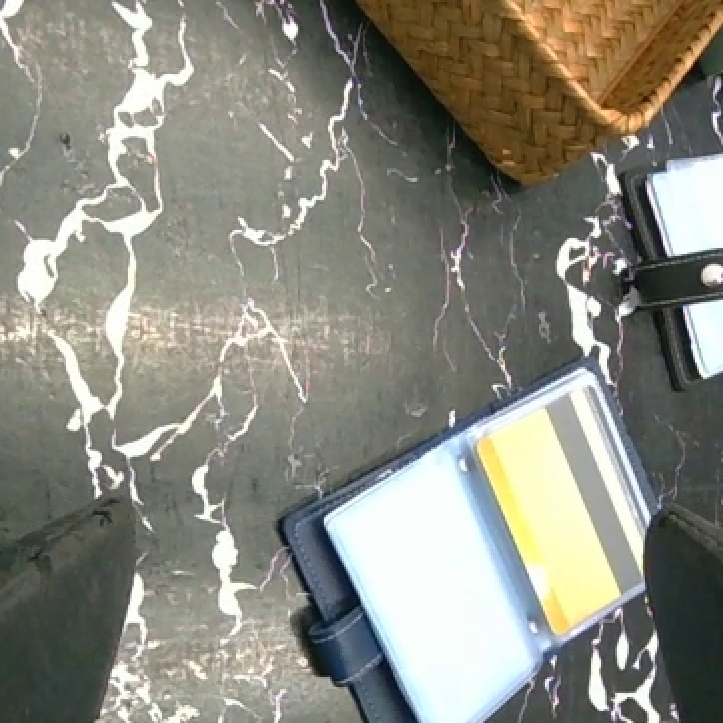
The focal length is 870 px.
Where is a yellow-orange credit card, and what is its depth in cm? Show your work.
Pixel: (548, 454)
Edges: (531, 413), (612, 604)
Span in the image = sqrt((612 - 531)^2 + (604 - 413)^2) = 207 px
Real span: about 8.7 cm
Depth = focal length * real span / span in the image = 870 * 8.7 / 207 = 36.6 cm
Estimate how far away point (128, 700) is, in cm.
28.0
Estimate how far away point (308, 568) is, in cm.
30.6
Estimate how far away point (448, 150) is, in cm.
35.0
